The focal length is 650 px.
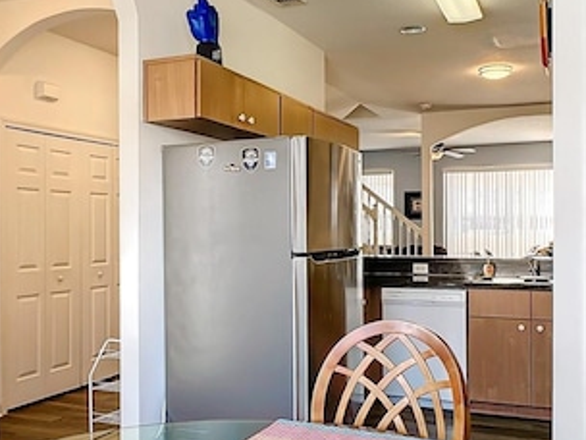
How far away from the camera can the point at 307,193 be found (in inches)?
125

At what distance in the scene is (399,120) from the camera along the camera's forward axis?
28.3 feet

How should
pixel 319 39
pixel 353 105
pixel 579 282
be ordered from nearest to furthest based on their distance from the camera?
pixel 579 282, pixel 319 39, pixel 353 105

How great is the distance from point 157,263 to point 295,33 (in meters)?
2.25

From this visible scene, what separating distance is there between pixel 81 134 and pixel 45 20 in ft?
4.00

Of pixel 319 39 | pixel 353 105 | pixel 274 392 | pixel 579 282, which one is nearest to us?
pixel 579 282

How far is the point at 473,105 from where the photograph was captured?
7.53 metres

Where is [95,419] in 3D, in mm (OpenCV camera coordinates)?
(-1183, 1198, 3915)

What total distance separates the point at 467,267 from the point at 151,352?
2.42m

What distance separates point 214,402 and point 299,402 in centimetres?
42

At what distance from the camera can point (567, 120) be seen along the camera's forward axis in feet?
6.31

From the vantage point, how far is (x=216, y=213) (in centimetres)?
316

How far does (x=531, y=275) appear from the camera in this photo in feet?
14.6

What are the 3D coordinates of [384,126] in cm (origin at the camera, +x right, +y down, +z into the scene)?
(131, -133, 922)

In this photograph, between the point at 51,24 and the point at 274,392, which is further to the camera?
the point at 51,24

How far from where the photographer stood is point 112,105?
535 centimetres

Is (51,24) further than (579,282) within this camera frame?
Yes

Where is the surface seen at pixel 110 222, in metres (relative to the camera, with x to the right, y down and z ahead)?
(-1.51, 0.02, 5.41)

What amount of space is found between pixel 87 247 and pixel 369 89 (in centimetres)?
318

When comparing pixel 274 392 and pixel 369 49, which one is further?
pixel 369 49

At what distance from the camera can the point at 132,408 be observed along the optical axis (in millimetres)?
3085

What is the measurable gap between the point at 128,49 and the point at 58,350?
267cm

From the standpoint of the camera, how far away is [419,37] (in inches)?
188
